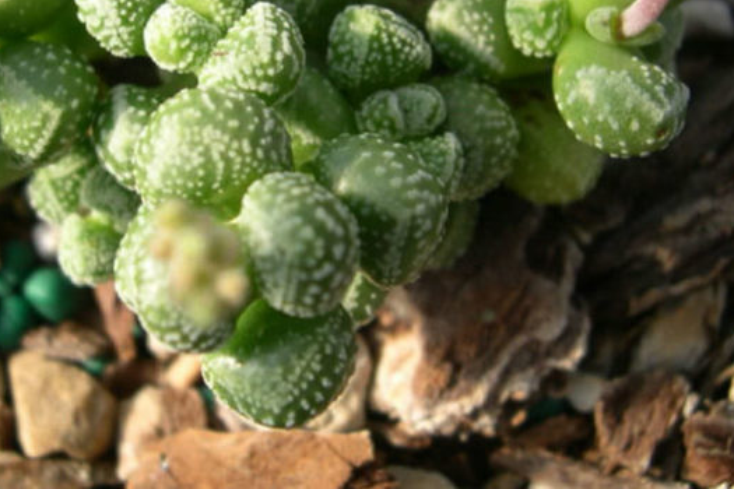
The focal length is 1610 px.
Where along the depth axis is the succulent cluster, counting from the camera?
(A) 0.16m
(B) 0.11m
B
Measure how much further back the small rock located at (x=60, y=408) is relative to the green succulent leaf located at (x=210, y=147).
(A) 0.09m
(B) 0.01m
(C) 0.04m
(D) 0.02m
C
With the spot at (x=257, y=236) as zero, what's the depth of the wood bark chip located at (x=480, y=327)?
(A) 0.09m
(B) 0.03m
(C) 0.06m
B
